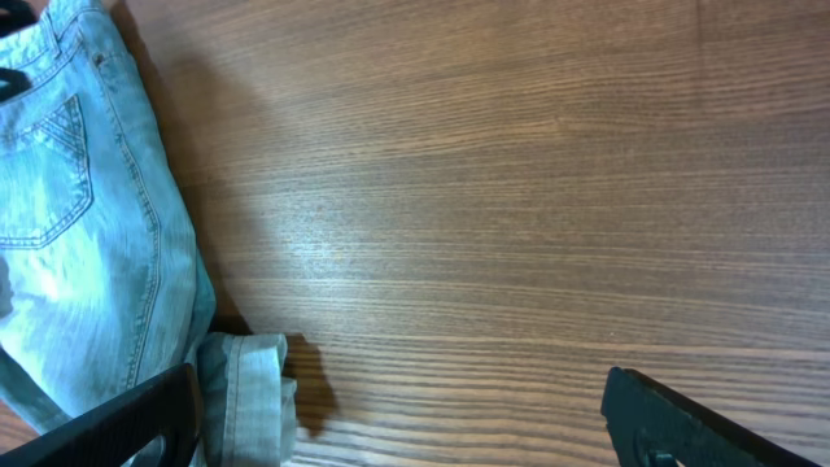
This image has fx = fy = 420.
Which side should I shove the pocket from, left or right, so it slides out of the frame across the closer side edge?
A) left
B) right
B)
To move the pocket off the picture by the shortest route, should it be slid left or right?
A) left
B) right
A)
